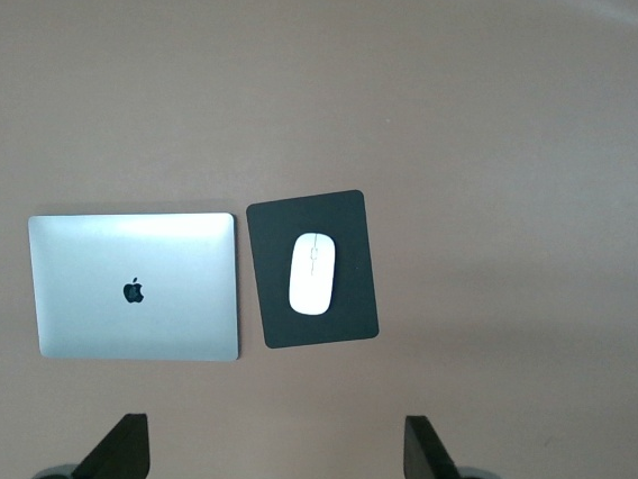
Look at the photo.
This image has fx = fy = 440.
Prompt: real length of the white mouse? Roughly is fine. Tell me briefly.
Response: About 4 inches, I think.

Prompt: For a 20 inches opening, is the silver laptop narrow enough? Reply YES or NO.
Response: YES

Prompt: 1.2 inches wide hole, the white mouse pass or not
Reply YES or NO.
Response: NO

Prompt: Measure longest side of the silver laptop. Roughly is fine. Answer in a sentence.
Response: My estimate is 12 inches.

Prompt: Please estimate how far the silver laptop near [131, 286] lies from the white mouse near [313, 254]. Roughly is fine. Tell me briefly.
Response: roughly 10 inches

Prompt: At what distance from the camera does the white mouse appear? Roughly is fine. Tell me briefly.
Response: Depth: 23 inches.

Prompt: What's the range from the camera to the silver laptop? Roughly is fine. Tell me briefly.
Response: Around 25 inches.

